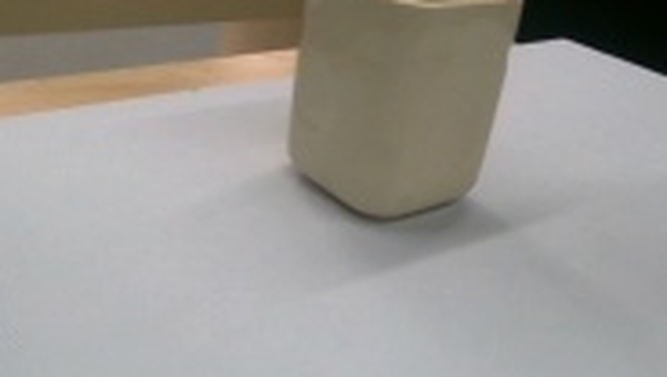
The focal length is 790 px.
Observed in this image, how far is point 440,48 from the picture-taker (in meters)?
0.337

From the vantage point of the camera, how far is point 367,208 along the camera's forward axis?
371 mm

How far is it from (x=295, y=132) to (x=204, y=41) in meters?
1.536

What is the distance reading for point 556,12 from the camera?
54.81 inches

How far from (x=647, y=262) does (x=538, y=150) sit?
0.409ft

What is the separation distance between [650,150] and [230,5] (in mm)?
1479

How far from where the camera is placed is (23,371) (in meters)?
0.254

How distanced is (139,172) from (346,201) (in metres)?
0.105

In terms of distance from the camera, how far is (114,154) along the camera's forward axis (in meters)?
0.403

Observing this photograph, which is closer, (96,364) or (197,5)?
(96,364)

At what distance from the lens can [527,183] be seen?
44.7cm

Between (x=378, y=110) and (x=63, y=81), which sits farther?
(x=63, y=81)

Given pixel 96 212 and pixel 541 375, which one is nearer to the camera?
pixel 541 375

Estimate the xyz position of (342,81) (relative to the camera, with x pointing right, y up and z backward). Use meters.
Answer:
(0.004, 0.049, -0.360)

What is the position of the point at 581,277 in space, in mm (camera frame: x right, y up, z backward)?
(113, -40, -364)

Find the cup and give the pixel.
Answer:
(400, 85)

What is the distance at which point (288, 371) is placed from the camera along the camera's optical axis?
27.5 cm

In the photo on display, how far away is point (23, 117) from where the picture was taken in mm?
425
